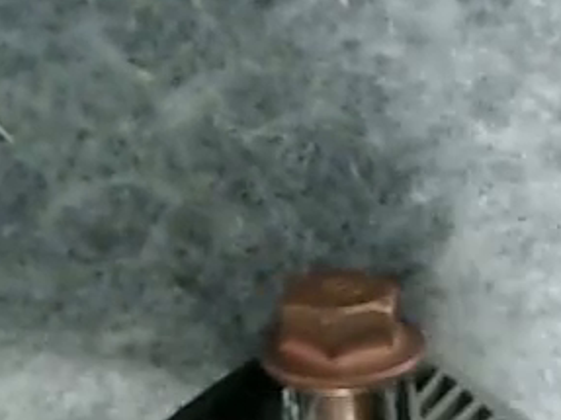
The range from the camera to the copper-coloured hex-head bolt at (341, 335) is 4.3 in.
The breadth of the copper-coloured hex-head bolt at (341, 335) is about 0.7 in.
